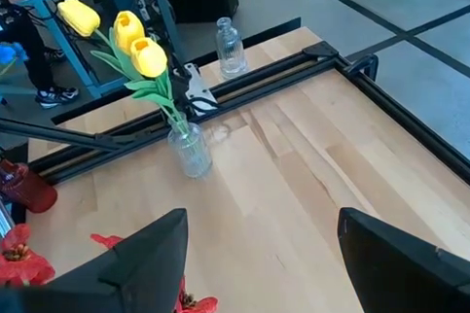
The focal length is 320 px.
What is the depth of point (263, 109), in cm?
67.7
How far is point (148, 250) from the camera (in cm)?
7.4
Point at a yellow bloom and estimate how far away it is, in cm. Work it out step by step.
Pixel: (128, 29)
Edges: (116, 43), (137, 17)
Apparent size = √((137 - 116)² + (43 - 17)²) = 33 px
Physical size ≈ 3.4 cm
Distance from the camera = focal length × physical size / apparent size = 320 × 3.4 / 33 = 33.0 cm
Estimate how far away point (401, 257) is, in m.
0.072
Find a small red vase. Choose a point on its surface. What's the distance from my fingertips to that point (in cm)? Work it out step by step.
Where the fingertips would meet: pixel (262, 223), depth ≈ 10.9 cm
Small red vase: pixel (20, 183), depth ≈ 56.5 cm
Ahead = object depth - fingertip depth = 56.5 - 10.9 = 45.6 cm
Right of the fingertips ≈ -39.0 cm
Down from the fingertips ≈ 0.6 cm
Straight-line distance = √(ahead² + right² + down²) = √(45.6² + (-39.0)² + 0.6²) = 60.0 cm
